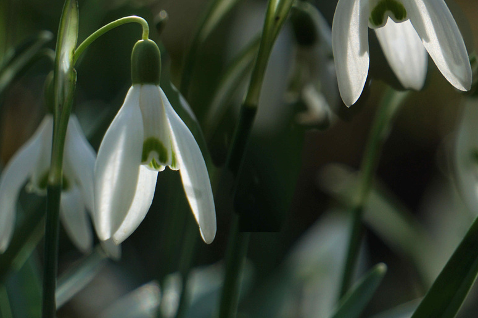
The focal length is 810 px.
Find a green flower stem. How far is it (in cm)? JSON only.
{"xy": [367, 177], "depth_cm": 14.8}
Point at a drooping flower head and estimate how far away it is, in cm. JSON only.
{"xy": [393, 13], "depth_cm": 10.4}
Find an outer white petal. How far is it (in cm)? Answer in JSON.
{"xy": [352, 34], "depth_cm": 10.3}
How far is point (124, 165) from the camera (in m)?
0.099
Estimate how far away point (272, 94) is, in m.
0.138
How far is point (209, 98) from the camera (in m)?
0.139
